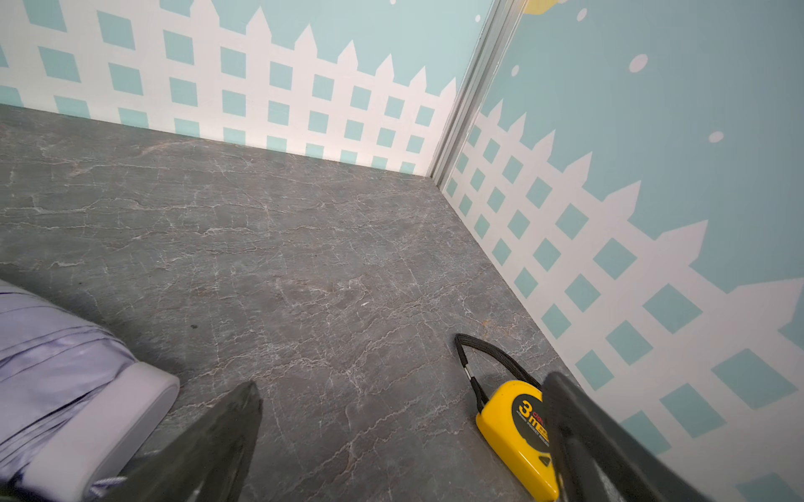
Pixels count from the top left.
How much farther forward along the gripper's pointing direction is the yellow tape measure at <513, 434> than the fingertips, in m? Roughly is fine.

0.05 m

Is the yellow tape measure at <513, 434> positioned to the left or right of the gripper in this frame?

Right

